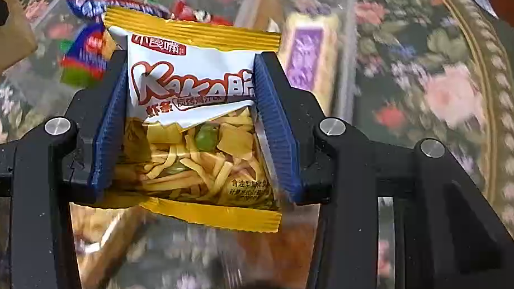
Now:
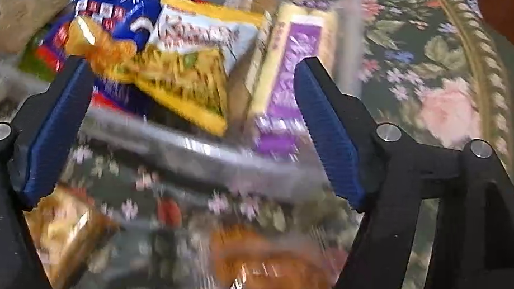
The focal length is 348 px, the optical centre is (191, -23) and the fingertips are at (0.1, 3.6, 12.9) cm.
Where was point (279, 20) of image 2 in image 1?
[287, 27]
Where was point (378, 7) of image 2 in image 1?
[384, 11]
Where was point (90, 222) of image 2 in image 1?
[127, 216]
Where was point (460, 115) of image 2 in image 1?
[462, 96]
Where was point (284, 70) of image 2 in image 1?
[292, 68]
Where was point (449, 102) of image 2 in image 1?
[451, 85]
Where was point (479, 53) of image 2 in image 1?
[479, 39]
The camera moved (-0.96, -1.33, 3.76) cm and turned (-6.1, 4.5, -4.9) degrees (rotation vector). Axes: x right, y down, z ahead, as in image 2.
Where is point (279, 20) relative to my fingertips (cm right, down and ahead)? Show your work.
Match in image 1: (287, 27)
Lens distortion: small
With the camera's turn undone = (287, 27) rotated by (6.1, -4.5, 4.9) degrees = (254, -4)
Shift in x = 254 - 279 = -25 px
Pixels from centre = 254 - 191 = 63 px
Depth = (focal length · move right - pixels from centre · move ahead) / shift = (348 · (-0.96) - 63 · 3.76) / (-25) = (-334.08 - 236.88) / (-25) = -570.96 / (-25) = 22.8 cm
Right of the camera ≈ 6.0 cm
Down from the camera ≈ 2.9 cm
Offset = (right, down, depth) - fingertips = (6.0, 2.9, 22.8) - (0.1, 3.6, 12.9) = (5.9, -0.7, 9.9) cm
Between the fingers? no
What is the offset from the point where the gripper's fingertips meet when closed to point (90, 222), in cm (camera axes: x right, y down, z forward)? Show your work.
Match in image 1: (127, 216)
Lens distortion: too large to triangulate
Estimated depth ≈ 15.6 cm
Right of the camera ≈ -5.8 cm
Down from the camera ≈ 14.0 cm
Offset = (right, down, depth) - fingertips = (-5.8, 14.0, 15.6) - (0.1, 3.6, 12.9) = (-5.9, 10.4, 2.7) cm
Between the fingers? no
